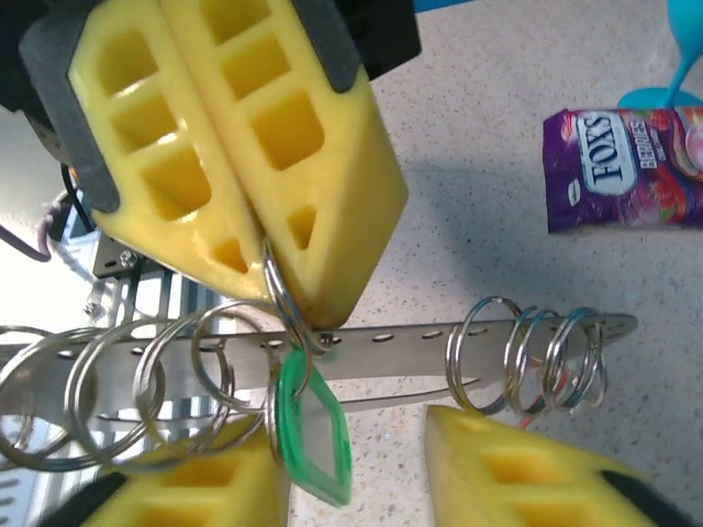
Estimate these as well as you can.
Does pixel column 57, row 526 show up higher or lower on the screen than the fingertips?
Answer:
lower
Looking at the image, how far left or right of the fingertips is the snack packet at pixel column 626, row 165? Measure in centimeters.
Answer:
21 cm to the right
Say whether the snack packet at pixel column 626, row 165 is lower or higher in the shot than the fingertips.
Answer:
higher
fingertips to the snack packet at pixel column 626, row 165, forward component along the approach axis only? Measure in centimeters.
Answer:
roughly 26 cm
